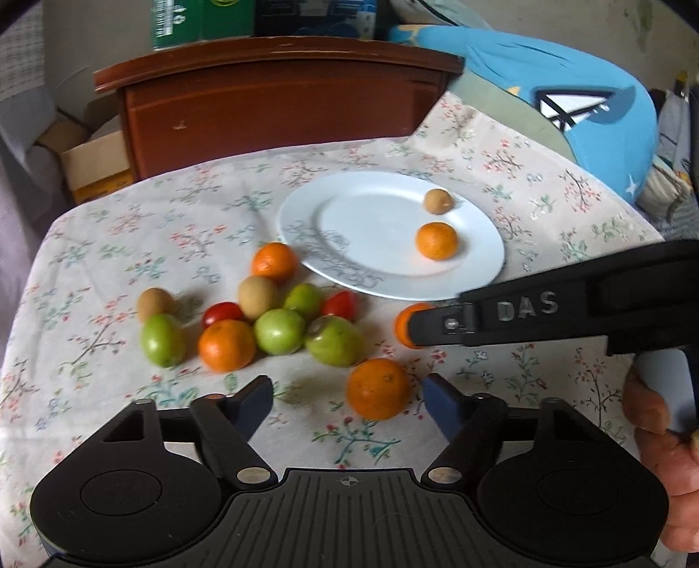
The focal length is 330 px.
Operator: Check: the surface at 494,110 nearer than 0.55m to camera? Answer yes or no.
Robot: yes
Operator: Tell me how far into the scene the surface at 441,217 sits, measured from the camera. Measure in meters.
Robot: 0.320m
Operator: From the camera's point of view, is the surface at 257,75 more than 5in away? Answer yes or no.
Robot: yes
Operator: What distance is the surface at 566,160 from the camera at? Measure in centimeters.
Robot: 29.4cm
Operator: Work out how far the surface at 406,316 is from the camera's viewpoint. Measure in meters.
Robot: 0.196m
